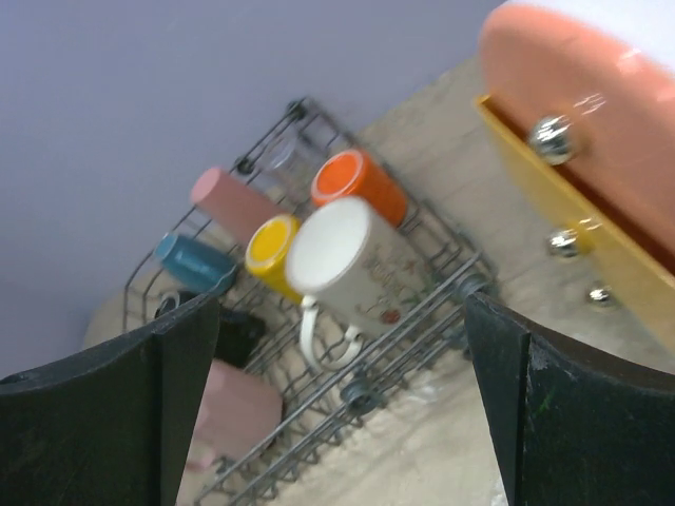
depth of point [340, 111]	66.4 centimetres
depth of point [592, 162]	17.6 centimetres
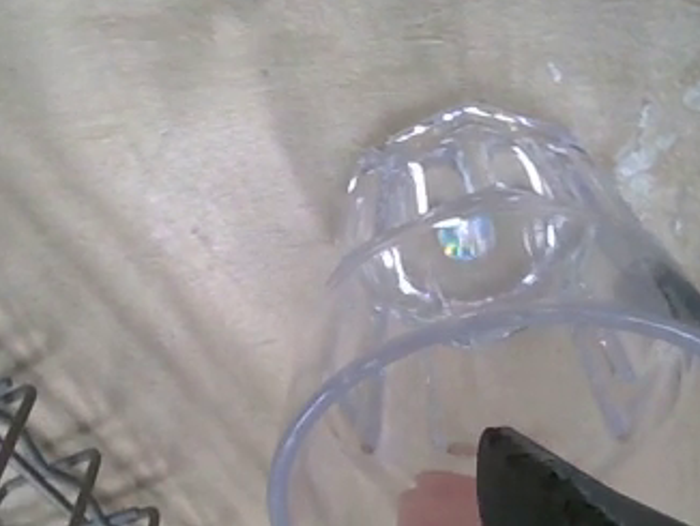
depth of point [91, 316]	22.5 centimetres
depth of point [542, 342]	22.8 centimetres
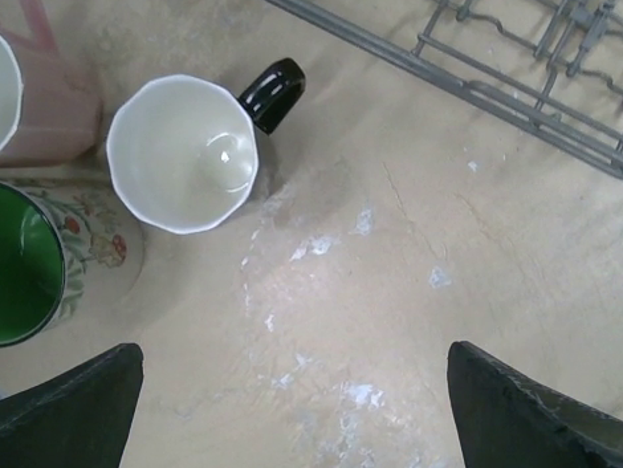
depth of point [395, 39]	37.1 centimetres
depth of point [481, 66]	36.4 centimetres
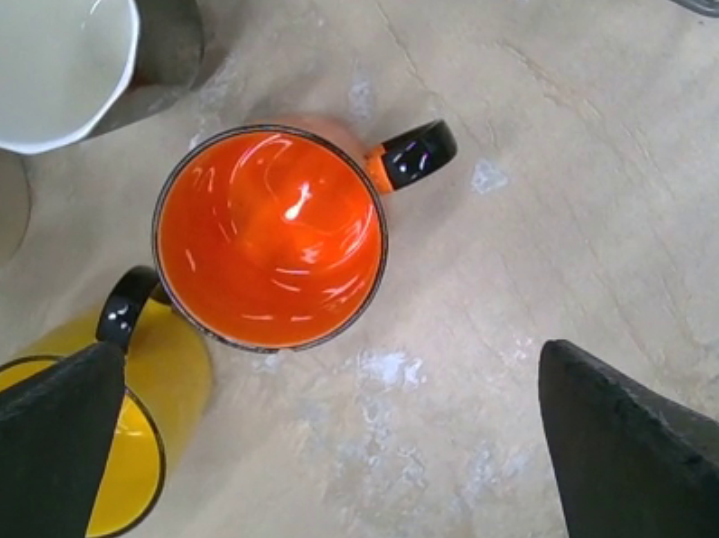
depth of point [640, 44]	31.0 centimetres
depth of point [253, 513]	39.8 centimetres
